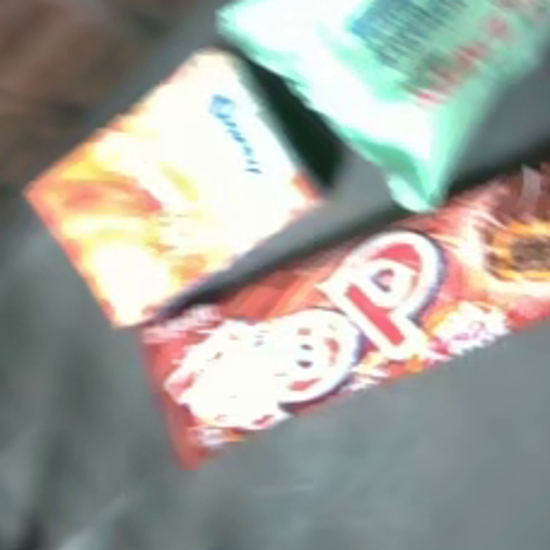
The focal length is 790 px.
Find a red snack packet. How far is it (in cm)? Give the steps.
Pixel: (411, 295)
Opposite edges: (407, 218), (459, 356)
Span in pixels = √((459 - 407)² + (356 - 218)²) = 147 px
Real span ≈ 4.3 cm
Distance = focal length × real span / span in pixels = 790 × 4.3 / 147 = 23.1 cm
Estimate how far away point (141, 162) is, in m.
0.229
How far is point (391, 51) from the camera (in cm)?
21.1
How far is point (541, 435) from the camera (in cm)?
23.8
